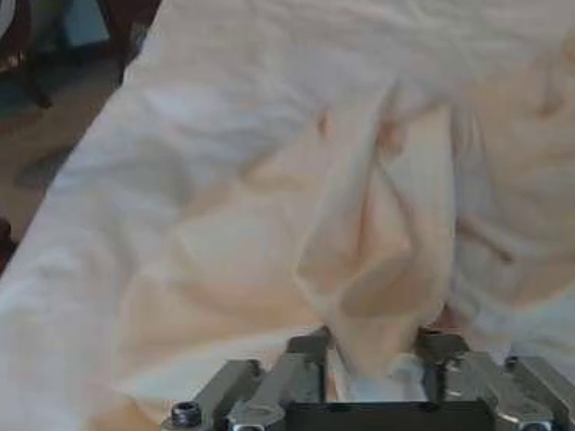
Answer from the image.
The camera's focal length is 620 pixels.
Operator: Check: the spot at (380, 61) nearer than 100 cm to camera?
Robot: Yes.
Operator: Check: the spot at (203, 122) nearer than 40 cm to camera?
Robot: No.
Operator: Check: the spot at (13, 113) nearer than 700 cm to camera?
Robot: Yes.
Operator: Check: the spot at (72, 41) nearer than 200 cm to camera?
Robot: No.
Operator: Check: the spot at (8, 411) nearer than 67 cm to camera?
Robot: Yes.
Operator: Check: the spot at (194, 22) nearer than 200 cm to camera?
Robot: Yes.
